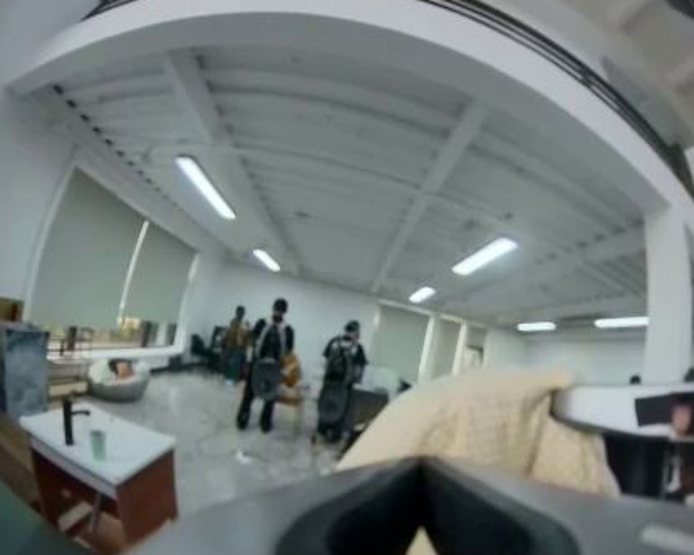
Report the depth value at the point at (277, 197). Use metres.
Roughly 3.29 m.
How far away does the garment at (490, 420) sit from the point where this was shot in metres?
Roughly 0.11 m.
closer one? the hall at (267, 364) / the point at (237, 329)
The hall at (267, 364).
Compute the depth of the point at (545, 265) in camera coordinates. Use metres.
Roughly 2.69 m.
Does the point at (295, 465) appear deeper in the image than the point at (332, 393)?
No.
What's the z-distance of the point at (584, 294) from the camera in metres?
Roughly 3.05 m.
